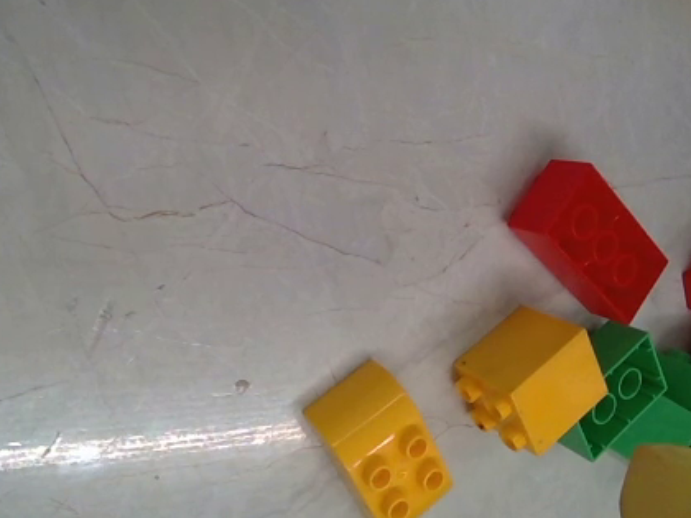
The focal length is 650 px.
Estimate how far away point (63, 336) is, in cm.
18.3
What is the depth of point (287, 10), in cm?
19.5
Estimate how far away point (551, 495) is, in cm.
28.4
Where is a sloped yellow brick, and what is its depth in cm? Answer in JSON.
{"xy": [380, 444], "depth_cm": 21.3}
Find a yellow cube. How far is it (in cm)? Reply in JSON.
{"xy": [530, 377], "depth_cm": 22.2}
